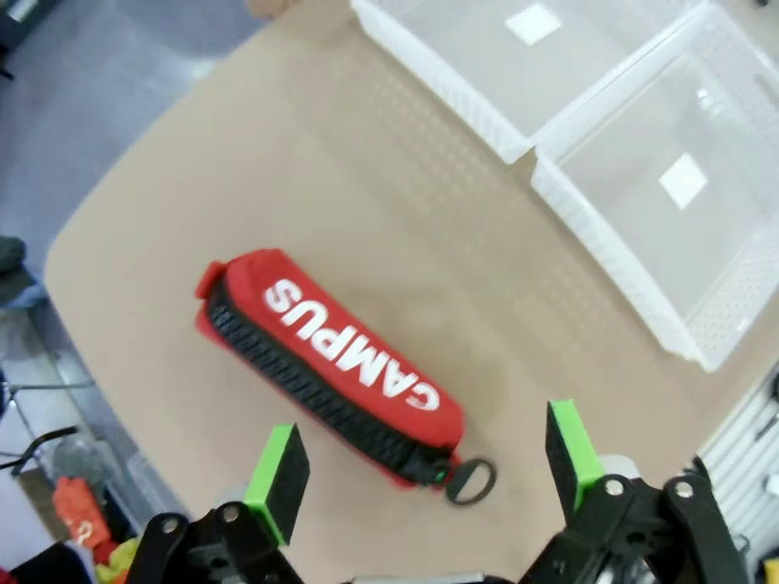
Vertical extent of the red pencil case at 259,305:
10.4 centimetres
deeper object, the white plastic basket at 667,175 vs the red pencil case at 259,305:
the white plastic basket
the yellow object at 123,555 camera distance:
107.2 centimetres
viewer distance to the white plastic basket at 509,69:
35.6 centimetres
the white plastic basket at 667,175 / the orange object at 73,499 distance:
169.8 centimetres
